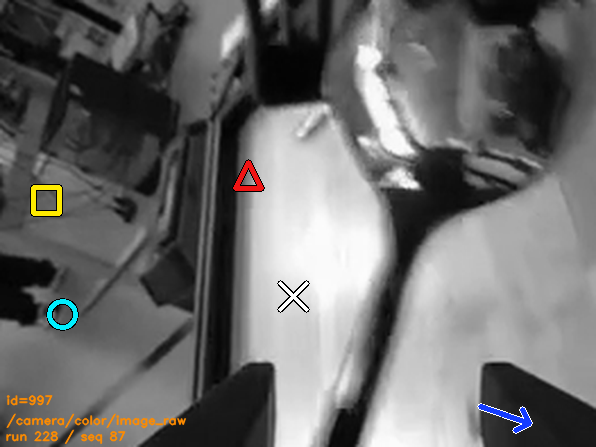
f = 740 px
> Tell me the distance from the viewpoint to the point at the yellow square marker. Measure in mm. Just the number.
3623
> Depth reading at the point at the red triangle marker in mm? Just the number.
622
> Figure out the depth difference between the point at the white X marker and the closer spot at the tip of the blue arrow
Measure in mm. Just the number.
398
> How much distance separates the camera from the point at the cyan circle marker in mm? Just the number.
3860
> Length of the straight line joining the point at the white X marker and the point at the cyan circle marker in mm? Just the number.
3621
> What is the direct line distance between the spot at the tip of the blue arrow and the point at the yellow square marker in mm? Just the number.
3756
